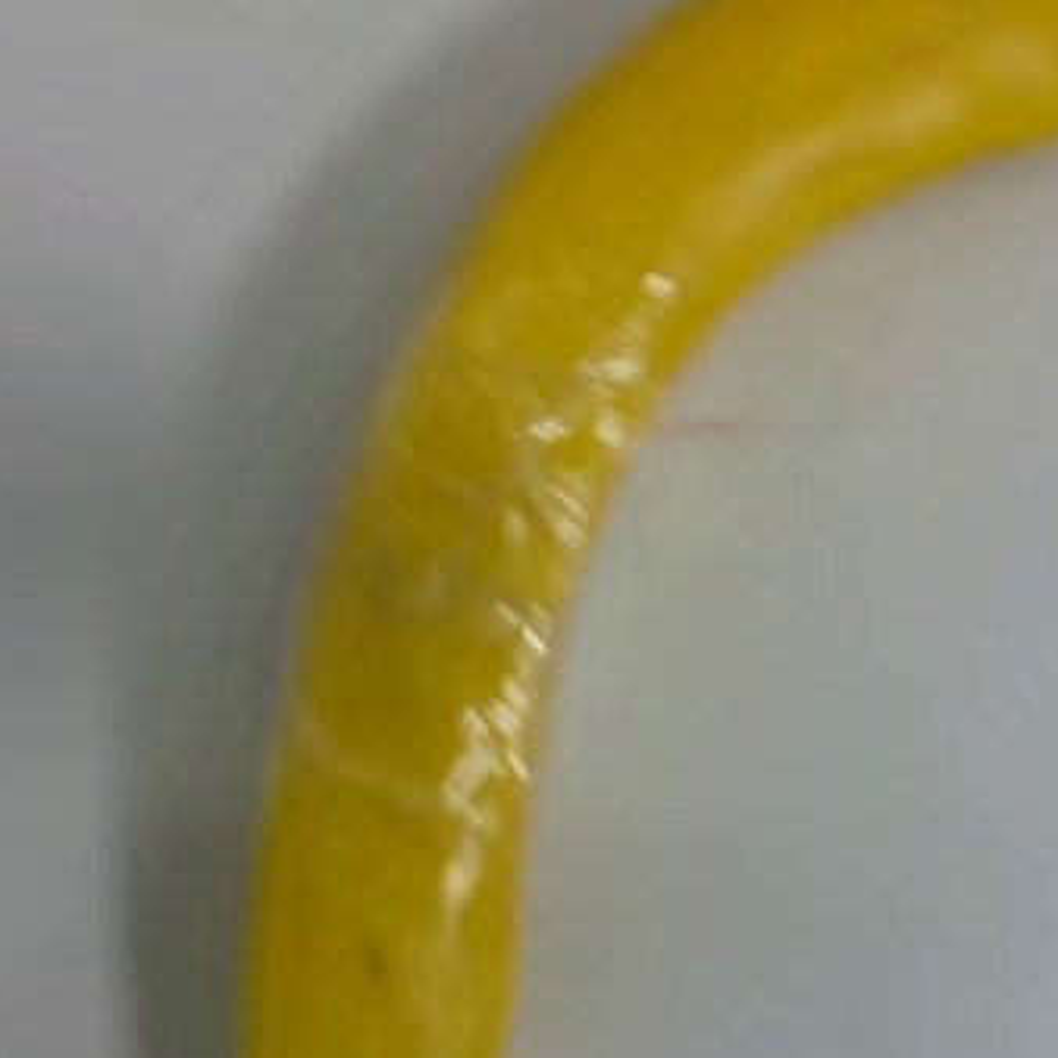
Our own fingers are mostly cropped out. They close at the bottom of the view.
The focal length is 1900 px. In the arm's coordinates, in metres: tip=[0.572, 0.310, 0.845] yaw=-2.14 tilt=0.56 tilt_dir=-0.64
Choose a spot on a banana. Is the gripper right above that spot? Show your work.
Banana: pixel (508, 568)
Where the gripper would land: (552, 975)
Error right in the picture: about -0.004 m
Error up in the picture: about 0.042 m
Picture right, in the arm's axes = (cos(yaw), sin(yaw)) = (cos(-2.14), sin(-2.14)) = (-0.539, -0.842)
Picture up, in the arm's axes = (-sin(yaw), cos(yaw)) = (0.842, -0.539)
Move = error right * picture right + error up * picture up = -0.004 * (-0.539, -0.842) + 0.042 * (0.842, -0.539) = (0.038, -0.019) m
New position = tip + move = (0.572, 0.310) + (0.038, -0.019) = (0.610, 0.291) m
Length of the move = sqrt(0.038^2 + (-0.019)^2) = 0.042 m
Lined up (within 0.02 m)? 0.042 >= 0.02, so no
